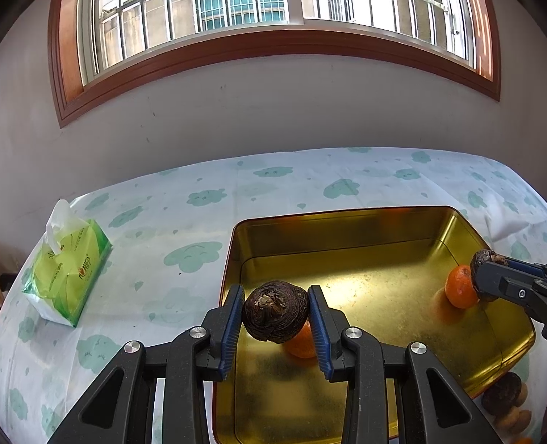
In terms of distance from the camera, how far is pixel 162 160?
1.803ft

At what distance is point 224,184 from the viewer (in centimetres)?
36.1

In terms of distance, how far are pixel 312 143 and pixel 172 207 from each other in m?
0.392

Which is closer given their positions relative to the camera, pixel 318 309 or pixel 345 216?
pixel 318 309

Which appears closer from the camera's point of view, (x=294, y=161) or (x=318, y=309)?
(x=318, y=309)

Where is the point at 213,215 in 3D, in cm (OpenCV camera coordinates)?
(-8.1, -0.9, 29.3)

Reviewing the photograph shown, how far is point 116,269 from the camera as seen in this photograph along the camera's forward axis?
0.223m

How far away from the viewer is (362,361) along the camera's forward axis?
6.0 centimetres

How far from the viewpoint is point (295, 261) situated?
8.49 inches

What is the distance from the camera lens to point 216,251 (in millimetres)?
238

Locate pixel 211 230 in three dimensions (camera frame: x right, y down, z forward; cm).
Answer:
(-7.6, 1.0, 26.7)

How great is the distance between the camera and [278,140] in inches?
21.42

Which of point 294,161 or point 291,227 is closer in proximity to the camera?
point 291,227

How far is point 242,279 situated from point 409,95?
63.7 cm

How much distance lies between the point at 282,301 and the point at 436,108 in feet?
2.380

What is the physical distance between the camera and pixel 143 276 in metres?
0.213

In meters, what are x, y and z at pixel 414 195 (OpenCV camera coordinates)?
(0.220, -0.044, 0.297)

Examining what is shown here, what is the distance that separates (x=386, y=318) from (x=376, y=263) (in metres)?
0.062

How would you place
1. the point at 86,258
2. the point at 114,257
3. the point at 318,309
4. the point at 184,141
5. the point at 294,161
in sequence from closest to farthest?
the point at 318,309 → the point at 86,258 → the point at 114,257 → the point at 294,161 → the point at 184,141

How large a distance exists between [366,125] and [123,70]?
2.173 ft

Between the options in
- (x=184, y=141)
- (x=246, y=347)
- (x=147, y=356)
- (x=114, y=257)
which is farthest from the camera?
(x=184, y=141)

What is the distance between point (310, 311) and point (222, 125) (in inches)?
20.44

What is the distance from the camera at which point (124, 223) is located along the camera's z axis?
30.0 centimetres
